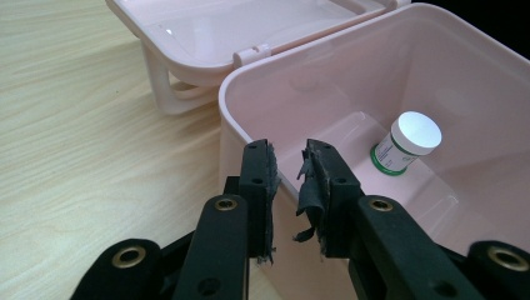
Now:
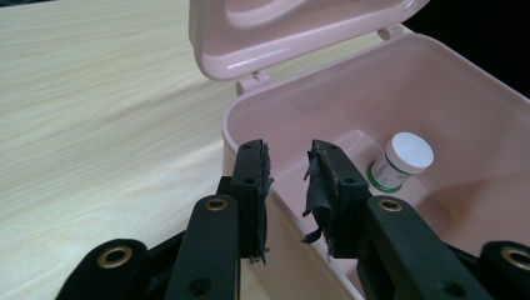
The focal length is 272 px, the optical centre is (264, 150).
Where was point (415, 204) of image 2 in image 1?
[419, 188]
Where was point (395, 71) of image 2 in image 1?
[401, 47]
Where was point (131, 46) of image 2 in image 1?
[118, 26]
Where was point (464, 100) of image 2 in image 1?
[475, 75]
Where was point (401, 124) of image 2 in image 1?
[406, 103]
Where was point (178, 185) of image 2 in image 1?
[173, 172]
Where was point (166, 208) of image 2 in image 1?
[161, 196]
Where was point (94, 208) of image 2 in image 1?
[83, 197]
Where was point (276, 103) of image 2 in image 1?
[278, 78]
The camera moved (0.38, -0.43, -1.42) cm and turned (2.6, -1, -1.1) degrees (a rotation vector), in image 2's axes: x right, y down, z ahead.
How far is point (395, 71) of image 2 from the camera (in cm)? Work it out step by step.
Same point in image 1: (401, 47)
Lens distortion: small
Corrected for the turn = (401, 47) rotated by (-2.6, 1, 1.1) degrees = (407, 63)
Disparity in x = 407 - 395 = 12 px
Pixels from centre = 407 - 264 = 143 px
Depth = (focal length · move right - pixels from centre · move ahead) / disparity = (272 · 0.38 - 143 · (-1.42)) / 12 = (103.36 - (-203.06)) / 12 = 306.42 / 12 = 25.5 cm
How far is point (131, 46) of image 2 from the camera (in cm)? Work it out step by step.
Same point in image 1: (118, 26)
Lens distortion: small
Corrected for the turn = (118, 26) rotated by (-2.6, 1, 1.1) degrees = (129, 39)
Disparity in y = 39 - 46 = -7 px, too small to triangulate
Depth by eye ≈ 35.6 cm
